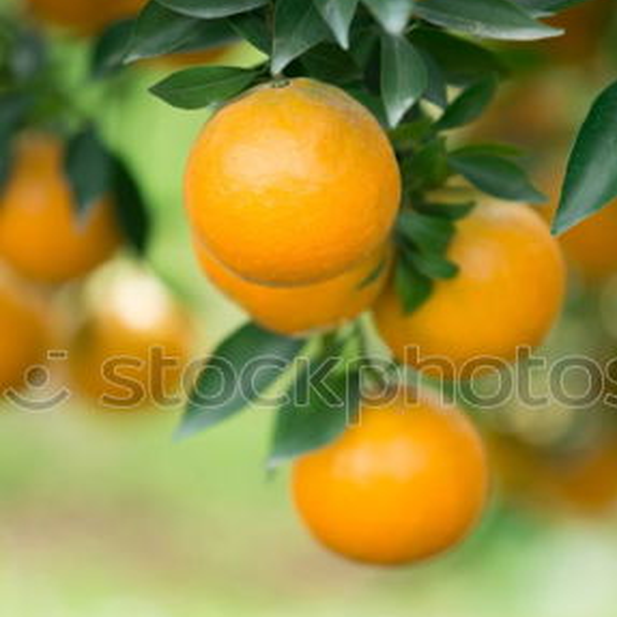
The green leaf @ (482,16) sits 0.67 meters from the camera.
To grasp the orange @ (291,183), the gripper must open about 0.07 meters.
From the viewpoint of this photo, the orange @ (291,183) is 0.68 meters away.
